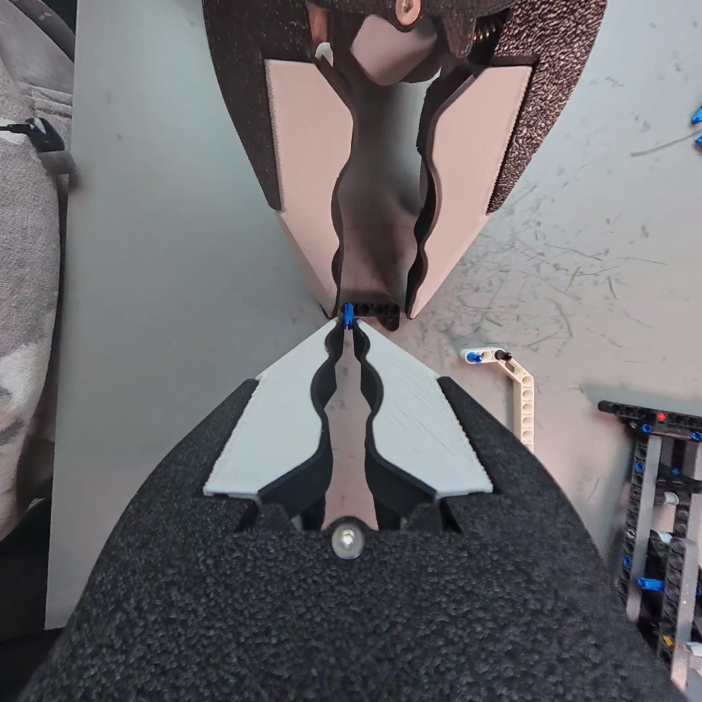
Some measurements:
Estimate depth: point (213,251). [centimeters]
=> 15.8 cm
Find the depth of point (54,421). [centimeters]
=> 17.2 cm
How far do you reckon point (213,251) is from point (644,31) in centimeters?
=> 25.8 cm
What's the 3D distance point (54,421) to point (187,672) in centimeters?
=> 20.2 cm
Point (381,198) is how far from the camera in centimeters?
=> 16.0 cm
Give me the depth of point (187,672). [centimeters]
=> 3.8 cm
Under 5.3 cm from the camera, point (261,419)? Reply YES or NO.
=> NO
